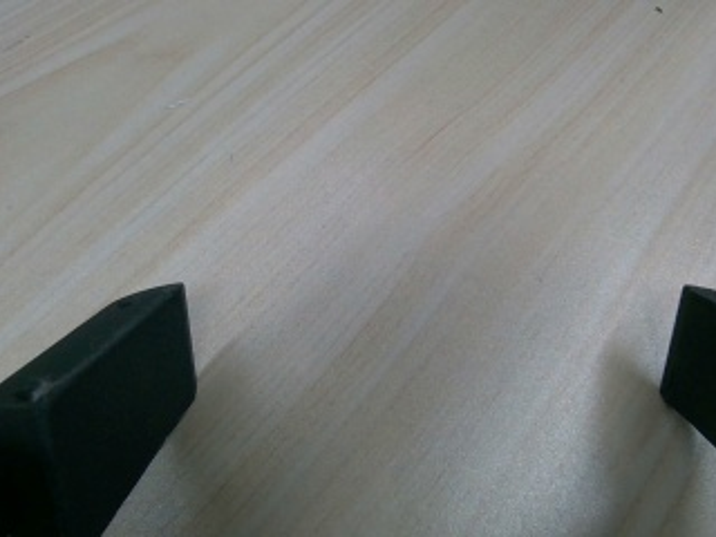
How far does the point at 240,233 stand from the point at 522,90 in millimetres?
87

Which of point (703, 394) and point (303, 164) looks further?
point (303, 164)

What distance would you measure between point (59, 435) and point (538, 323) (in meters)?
0.087

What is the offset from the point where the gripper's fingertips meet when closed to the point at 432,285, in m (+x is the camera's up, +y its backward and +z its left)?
(0.004, 0.004, -0.001)

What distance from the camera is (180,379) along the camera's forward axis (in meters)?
0.083

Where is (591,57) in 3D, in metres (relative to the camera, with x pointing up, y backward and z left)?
(0.063, -0.139, -0.069)

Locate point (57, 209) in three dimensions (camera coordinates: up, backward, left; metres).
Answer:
(0.014, -0.122, 0.073)

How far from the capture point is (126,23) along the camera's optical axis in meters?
0.152

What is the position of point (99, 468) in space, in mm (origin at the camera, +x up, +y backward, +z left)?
(-26, -64, 33)

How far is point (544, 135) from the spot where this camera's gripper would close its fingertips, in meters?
0.056

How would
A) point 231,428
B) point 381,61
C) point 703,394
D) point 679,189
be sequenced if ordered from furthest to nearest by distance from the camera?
point 381,61, point 679,189, point 231,428, point 703,394

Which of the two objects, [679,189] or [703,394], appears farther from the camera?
[679,189]

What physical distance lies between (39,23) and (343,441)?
0.155m

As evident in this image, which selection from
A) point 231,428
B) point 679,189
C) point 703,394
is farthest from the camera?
point 679,189

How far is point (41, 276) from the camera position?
0.372 ft

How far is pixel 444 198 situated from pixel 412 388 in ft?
0.156

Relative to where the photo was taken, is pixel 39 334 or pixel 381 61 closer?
pixel 39 334

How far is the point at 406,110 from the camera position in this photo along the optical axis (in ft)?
0.433

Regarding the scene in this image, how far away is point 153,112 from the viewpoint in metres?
0.135

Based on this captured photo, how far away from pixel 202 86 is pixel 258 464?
102 mm

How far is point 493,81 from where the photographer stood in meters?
0.136

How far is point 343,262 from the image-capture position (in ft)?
0.367

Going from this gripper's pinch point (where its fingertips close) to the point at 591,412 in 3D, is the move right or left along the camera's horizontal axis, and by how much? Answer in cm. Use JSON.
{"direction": "right", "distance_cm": 3.1}

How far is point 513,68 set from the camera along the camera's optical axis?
13.8cm

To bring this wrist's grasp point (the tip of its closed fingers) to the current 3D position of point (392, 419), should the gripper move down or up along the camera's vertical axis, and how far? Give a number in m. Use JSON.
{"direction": "down", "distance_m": 0.022}

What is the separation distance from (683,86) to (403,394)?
11.9 cm

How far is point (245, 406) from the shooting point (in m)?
0.099
